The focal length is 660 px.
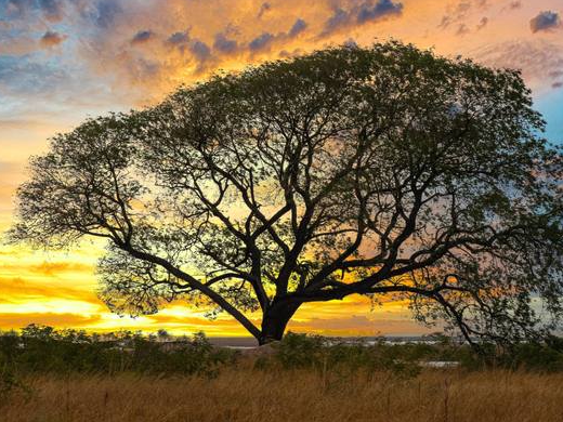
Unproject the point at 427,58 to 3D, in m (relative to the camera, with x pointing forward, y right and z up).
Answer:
(23.89, 5.29, 5.52)

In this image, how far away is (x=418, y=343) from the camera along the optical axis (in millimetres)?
18683

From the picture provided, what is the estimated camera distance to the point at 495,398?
12.0 metres

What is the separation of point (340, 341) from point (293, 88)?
34.2 feet

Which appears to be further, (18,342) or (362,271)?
(362,271)

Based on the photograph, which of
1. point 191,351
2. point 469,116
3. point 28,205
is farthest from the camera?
point 28,205

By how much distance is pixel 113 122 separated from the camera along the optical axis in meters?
27.7

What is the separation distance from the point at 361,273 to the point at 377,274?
1117mm

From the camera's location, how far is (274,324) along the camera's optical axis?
27.6 m

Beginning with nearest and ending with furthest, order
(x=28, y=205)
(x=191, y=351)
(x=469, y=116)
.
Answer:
(x=191, y=351)
(x=469, y=116)
(x=28, y=205)

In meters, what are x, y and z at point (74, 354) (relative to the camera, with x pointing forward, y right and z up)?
(16.21, -5.01, -3.47)

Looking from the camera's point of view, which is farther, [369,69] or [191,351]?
[369,69]

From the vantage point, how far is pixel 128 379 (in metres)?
12.9

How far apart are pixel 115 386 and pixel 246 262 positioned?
17214 millimetres

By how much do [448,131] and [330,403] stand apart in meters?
15.1

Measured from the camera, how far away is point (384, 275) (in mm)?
25645

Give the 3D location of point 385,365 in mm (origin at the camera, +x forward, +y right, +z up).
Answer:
(14958, 2379, -3509)

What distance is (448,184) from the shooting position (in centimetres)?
2379

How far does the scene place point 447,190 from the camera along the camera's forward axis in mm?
23950

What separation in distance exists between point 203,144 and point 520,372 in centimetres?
1516

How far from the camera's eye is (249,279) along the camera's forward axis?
91.2ft

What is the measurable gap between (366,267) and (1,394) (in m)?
18.1

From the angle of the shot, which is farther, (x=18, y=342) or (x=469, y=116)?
(x=469, y=116)
